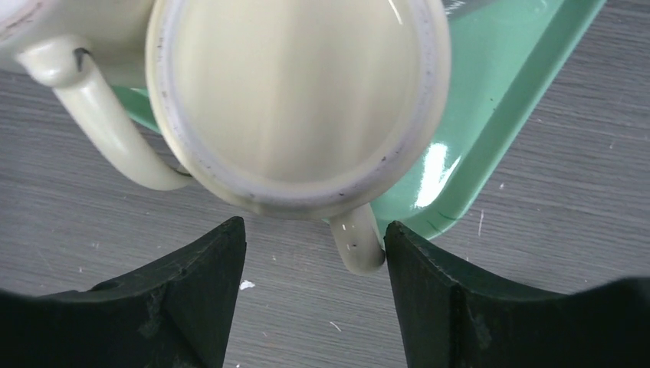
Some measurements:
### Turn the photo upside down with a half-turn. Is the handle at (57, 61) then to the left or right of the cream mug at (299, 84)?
Right.

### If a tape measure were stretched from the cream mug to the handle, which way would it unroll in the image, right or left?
Left.

